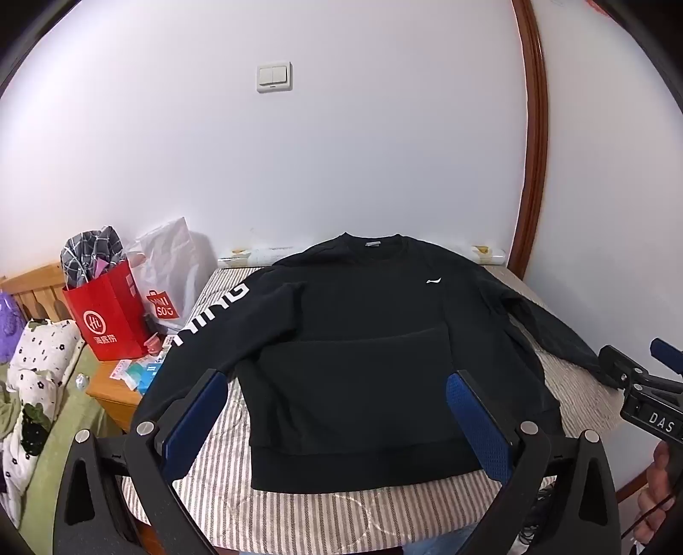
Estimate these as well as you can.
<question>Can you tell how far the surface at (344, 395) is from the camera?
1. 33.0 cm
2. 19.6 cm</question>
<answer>1. 33.0 cm</answer>
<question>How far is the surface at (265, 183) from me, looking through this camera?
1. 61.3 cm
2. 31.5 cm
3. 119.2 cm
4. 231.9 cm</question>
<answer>1. 61.3 cm</answer>
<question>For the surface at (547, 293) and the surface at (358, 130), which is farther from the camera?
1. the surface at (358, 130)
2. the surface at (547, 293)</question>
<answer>2. the surface at (547, 293)</answer>
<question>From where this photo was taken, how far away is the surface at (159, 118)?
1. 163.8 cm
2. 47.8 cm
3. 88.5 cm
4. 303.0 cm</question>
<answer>2. 47.8 cm</answer>
